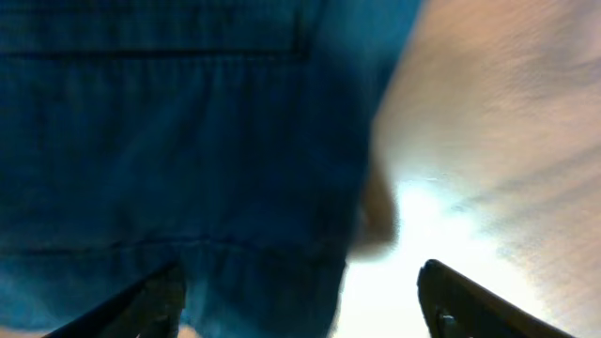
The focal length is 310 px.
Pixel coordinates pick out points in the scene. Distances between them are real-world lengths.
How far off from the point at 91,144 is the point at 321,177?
0.220 feet

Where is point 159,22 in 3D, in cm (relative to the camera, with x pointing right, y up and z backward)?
(-3.7, 3.8, -7.8)

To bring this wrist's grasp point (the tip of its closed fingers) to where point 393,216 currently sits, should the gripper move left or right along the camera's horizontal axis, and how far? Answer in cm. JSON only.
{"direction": "right", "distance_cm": 3.0}

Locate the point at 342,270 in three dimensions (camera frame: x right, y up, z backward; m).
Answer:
(0.013, -0.034, -0.103)

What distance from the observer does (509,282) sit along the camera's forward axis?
108 mm

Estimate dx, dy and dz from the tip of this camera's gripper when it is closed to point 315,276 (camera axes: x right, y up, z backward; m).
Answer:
(0.005, -0.002, -0.007)

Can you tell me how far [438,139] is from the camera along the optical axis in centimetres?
9.1

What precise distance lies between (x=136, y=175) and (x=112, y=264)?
0.032 metres

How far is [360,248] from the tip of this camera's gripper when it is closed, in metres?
0.022

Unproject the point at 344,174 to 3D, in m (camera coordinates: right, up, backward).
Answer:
(0.012, -0.001, -0.092)

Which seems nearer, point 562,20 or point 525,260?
point 562,20

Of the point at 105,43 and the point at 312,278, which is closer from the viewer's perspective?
the point at 105,43

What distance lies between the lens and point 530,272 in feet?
0.349

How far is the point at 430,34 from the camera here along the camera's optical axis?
83 mm

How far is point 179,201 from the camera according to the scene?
0.092 meters

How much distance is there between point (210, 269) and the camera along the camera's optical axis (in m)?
0.098

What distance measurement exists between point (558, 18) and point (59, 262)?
162 millimetres

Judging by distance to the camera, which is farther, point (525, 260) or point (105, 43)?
point (525, 260)

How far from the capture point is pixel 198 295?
10.0 cm

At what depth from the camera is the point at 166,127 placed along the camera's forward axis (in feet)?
0.283

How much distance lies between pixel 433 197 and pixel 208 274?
0.251ft

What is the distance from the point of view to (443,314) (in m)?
0.080

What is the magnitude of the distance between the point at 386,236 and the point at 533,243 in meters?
0.051

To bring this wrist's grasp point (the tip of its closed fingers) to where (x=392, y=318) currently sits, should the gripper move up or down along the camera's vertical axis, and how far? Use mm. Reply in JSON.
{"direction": "down", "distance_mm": 21}

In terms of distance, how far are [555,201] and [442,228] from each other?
3.7 centimetres
